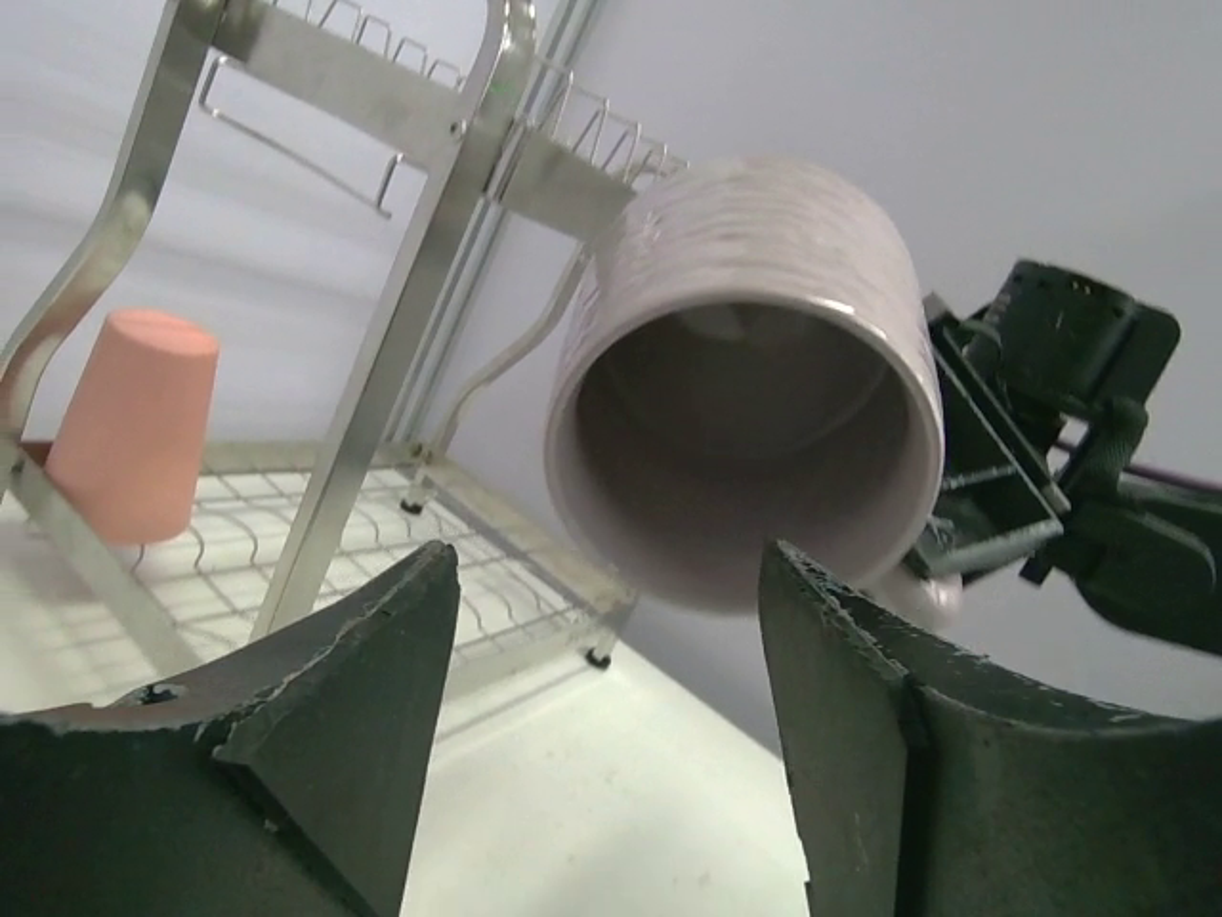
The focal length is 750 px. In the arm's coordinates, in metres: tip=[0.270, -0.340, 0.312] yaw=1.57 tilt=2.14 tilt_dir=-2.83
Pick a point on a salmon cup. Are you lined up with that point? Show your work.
Salmon cup: pixel (130, 430)
Going straight down, the gripper lands: below the image
Offset right in the image: about -0.245 m
Offset up in the image: about 0.282 m
Image right, in the arm's axes = (cos(yaw), sin(yaw)) = (cos(1.57), sin(1.57)) = (0.001, 1.000)
Image up, in the arm's axes = (-sin(yaw), cos(yaw)) = (-1.000, 0.001)
Move = offset right * image right + offset up * image up = -0.245 * (0.001, 1.000) + 0.282 * (-1.000, 0.001) = (-0.282, -0.245) m
New position = tip + move = (0.270, -0.340) + (-0.282, -0.245) = (-0.012, -0.585) m
Length of the move = sqrt((-0.282)^2 + (-0.245)^2) = 0.374 m
Lined up (within 0.02 m)? 0.374 >= 0.02, so no
